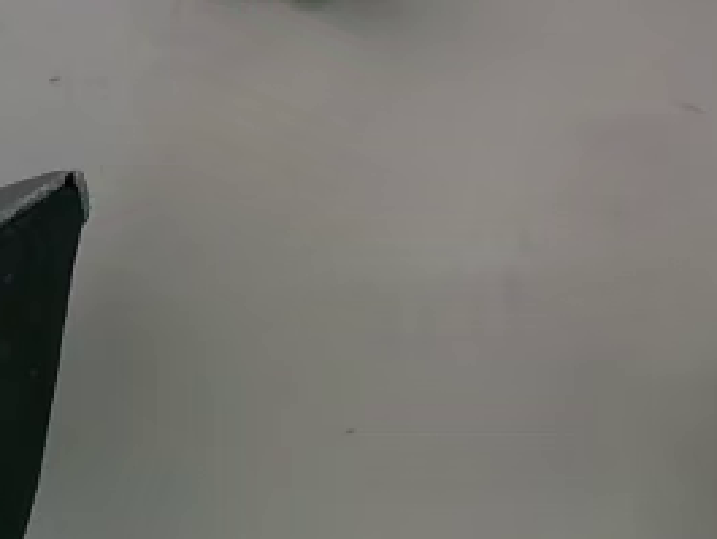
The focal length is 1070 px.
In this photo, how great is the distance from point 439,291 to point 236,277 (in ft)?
0.067

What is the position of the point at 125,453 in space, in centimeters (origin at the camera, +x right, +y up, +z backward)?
(-2.0, -1.6, -9.5)

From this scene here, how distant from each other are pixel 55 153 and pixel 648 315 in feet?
0.213

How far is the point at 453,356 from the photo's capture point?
0.105 m

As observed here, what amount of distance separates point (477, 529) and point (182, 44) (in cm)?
6.7

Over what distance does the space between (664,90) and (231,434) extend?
69 millimetres

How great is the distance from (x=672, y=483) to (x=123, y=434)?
1.94 inches

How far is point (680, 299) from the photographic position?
0.364 ft

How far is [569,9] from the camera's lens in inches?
5.45

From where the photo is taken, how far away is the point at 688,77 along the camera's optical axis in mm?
132

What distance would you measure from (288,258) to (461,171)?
0.023 meters

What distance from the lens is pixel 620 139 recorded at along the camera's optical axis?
0.407 feet

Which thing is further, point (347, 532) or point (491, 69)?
point (491, 69)

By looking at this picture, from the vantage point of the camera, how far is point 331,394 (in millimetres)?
101

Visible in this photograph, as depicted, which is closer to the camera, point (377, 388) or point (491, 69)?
point (377, 388)

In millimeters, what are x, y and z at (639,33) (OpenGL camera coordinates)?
(36, 30, -136)

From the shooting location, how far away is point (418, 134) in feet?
0.401

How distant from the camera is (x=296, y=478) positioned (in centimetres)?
9.6

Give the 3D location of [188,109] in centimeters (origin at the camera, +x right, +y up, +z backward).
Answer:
(-2.0, 1.8, -12.2)

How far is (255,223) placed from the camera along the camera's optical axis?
0.112 metres
